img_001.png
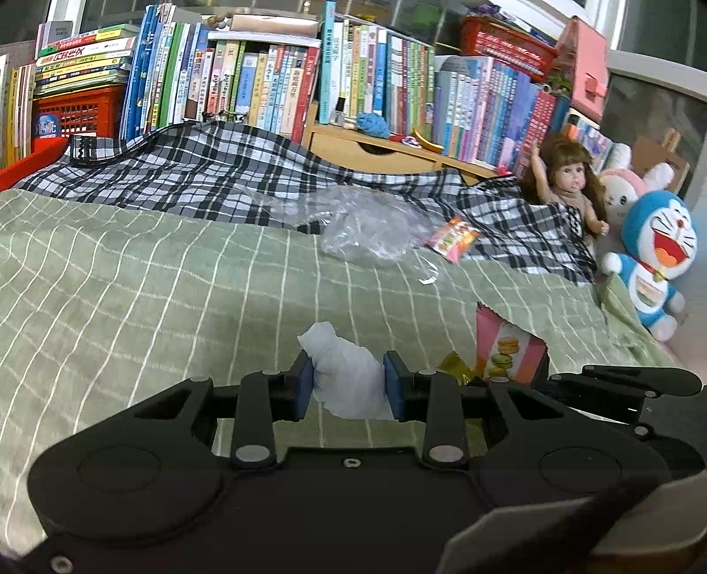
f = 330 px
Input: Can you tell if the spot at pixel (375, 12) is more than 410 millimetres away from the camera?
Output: Yep.
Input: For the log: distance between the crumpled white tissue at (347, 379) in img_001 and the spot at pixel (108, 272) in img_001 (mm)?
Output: 233
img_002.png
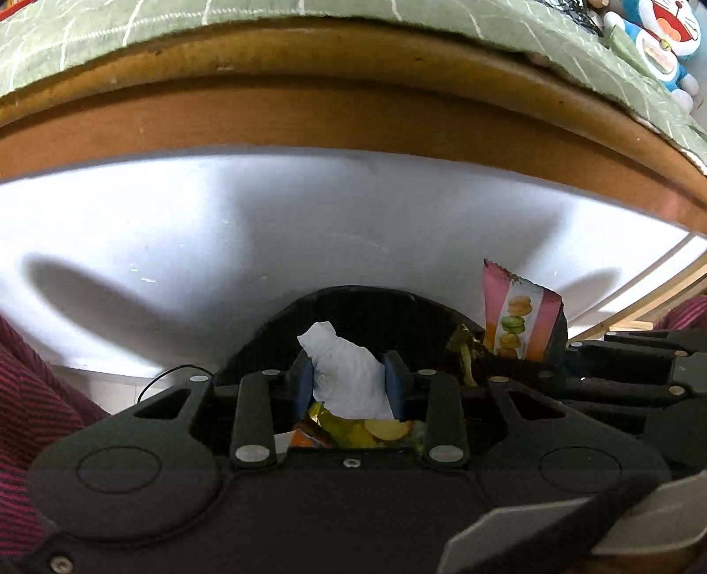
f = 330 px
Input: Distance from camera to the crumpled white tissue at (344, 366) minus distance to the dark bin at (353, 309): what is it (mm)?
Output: -175
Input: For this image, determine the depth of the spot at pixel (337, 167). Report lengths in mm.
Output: 181
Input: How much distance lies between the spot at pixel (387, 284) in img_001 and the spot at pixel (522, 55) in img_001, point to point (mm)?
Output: 598
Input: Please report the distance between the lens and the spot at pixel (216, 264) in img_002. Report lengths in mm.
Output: 252
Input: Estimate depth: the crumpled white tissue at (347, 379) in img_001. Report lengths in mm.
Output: 133
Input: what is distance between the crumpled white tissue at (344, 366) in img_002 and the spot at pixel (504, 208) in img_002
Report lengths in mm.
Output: 170
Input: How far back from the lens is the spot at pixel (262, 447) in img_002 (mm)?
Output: 62
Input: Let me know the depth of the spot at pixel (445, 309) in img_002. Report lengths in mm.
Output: 309
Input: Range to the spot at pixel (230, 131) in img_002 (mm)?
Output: 126
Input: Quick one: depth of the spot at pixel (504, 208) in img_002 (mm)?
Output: 222
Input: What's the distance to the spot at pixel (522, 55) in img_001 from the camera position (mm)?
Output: 500
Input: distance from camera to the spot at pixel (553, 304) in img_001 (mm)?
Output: 372
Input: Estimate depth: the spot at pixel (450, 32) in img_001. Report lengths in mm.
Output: 654
